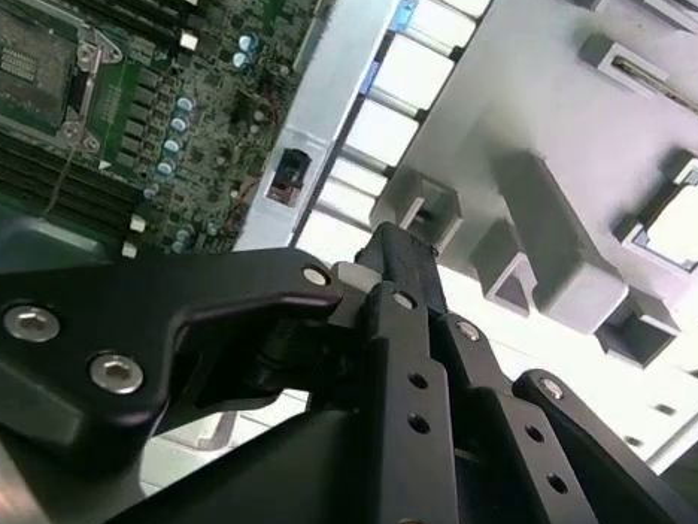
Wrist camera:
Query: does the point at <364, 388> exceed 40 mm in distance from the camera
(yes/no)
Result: yes
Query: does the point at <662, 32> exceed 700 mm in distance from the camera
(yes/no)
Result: no
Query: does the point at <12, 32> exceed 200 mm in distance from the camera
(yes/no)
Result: yes
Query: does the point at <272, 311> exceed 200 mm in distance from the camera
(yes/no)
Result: no
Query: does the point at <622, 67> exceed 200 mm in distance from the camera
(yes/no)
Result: yes
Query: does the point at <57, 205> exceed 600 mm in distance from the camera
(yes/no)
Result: no
